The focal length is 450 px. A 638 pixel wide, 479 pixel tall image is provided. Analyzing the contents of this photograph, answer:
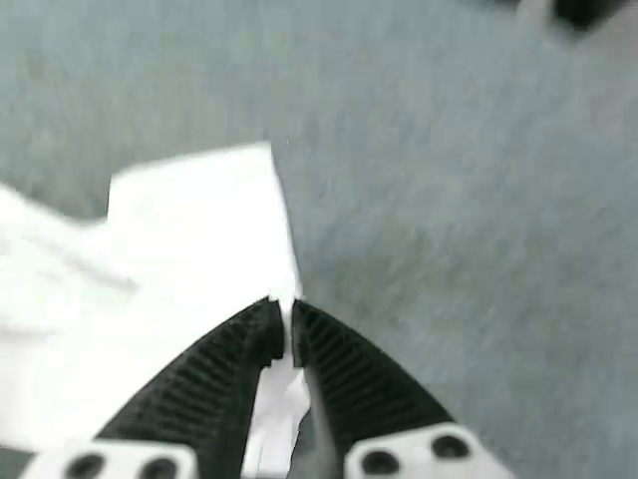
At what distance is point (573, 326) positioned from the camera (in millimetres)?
330

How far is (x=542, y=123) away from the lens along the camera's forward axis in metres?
0.337

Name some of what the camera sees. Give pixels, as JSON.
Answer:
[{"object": "white shirt", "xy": [190, 259]}]

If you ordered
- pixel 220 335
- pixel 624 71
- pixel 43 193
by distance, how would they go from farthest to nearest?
pixel 624 71, pixel 43 193, pixel 220 335

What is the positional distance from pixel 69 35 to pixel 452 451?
34.2 centimetres

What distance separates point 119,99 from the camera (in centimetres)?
30.7

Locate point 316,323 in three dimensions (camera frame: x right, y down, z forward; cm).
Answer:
(0.1, 2.4, 12.1)

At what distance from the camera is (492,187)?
12.96 inches

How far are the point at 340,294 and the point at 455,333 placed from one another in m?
0.086

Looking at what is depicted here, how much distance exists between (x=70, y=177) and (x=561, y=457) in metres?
0.392

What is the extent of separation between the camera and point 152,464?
7.2cm

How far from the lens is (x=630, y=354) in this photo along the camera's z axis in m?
0.334

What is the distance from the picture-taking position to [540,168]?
334 mm

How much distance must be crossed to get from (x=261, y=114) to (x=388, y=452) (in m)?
0.272

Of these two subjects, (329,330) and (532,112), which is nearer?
(329,330)

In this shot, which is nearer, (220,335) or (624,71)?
(220,335)

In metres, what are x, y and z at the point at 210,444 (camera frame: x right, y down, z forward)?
(-0.018, 0.036, 0.079)

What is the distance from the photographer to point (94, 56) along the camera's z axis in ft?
1.008
